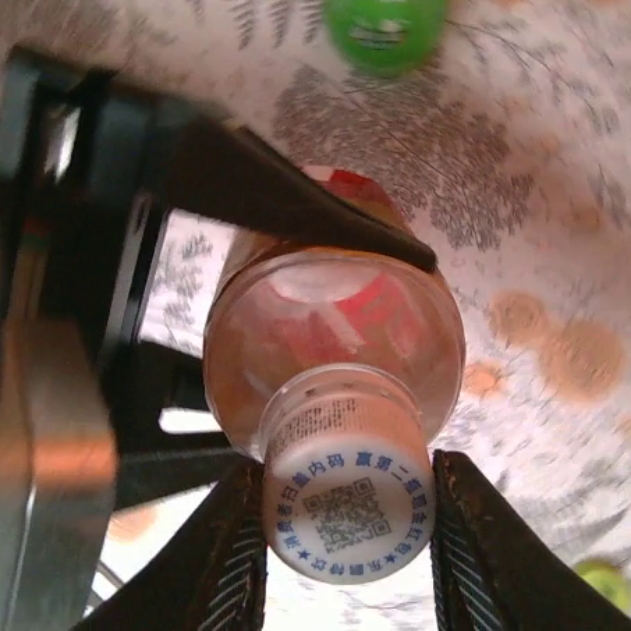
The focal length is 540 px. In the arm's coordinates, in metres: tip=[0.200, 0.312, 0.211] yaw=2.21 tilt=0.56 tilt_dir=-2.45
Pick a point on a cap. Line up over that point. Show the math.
Cap: pixel (350, 485)
Spot straight below the gripper: (346, 483)
Error right in the picture ≈ 0.002 m
Error up in the picture ≈ 0.002 m
Picture right, in the arm's axes = (cos(yaw), sin(yaw)) = (cos(2.21), sin(2.21)) = (-0.597, 0.803)
Picture up, in the arm's axes = (-sin(yaw), cos(yaw)) = (-0.803, -0.597)
Move = error right × picture right + error up × picture up = 0.002 × (-0.597, 0.803) + 0.002 × (-0.803, -0.597) = (-0.003, 0.000) m
Goal = tip + move = (0.200, 0.312) + (-0.003, 0.000) = (0.197, 0.312) m
Distance to move = √((-0.003)² + 0.000²) = 0.003 m
Lined up before the move (within 0.02 m)? 0.003 < 0.02, so yes
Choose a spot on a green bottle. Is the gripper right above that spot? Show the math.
Green bottle: pixel (383, 7)
Spot straight below the gripper: (346, 483)
Error right in the picture ≈ 0.016 m
Error up in the picture ≈ 0.176 m
Picture right, in the arm's axes = (cos(yaw), sin(yaw)) = (cos(2.21), sin(2.21)) = (-0.597, 0.803)
Picture up, in the arm's axes = (-sin(yaw), cos(yaw)) = (-0.803, -0.597)
Move = error right × picture right + error up × picture up = 0.016 × (-0.597, 0.803) + 0.176 × (-0.803, -0.597) = (-0.151, -0.092) m
Goal = tip + move = (0.200, 0.312) + (-0.151, -0.092) = (0.049, 0.220) m
Distance to move = √((-0.151)² + (-0.092)²) = 0.177 m
Lined up (within 0.02 m)? 0.177 ≥ 0.02, so no
